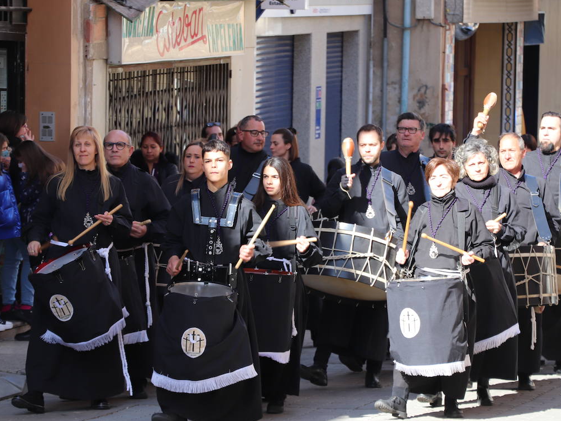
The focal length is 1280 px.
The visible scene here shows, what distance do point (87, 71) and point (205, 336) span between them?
5.19m

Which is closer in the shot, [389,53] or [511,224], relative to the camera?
[511,224]

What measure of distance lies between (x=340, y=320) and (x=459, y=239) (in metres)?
1.66

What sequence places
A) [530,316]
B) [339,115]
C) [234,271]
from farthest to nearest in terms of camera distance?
1. [339,115]
2. [530,316]
3. [234,271]

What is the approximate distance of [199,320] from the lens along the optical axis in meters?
7.44

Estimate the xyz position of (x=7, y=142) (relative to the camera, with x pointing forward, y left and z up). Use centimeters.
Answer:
(1053, 224, 56)

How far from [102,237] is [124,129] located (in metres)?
4.76

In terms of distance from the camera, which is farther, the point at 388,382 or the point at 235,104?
the point at 235,104

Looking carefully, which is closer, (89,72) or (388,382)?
(388,382)

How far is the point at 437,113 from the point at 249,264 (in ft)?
40.7

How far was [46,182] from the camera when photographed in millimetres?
10338

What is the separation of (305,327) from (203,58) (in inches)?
240

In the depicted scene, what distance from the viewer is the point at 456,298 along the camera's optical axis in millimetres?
7800

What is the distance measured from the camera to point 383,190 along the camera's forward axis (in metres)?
9.19

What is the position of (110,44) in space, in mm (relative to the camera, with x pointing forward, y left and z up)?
(12253, 1627, 1582)

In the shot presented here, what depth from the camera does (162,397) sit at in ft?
24.7

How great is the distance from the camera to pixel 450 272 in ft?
26.3

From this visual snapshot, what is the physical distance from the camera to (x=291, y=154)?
410 inches

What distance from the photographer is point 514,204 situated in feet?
28.8

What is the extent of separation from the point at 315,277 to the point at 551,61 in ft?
68.9

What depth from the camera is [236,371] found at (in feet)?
24.5

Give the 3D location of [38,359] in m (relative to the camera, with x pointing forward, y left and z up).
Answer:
(8.20, 1.55, -0.96)

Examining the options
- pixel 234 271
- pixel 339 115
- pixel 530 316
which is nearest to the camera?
pixel 234 271
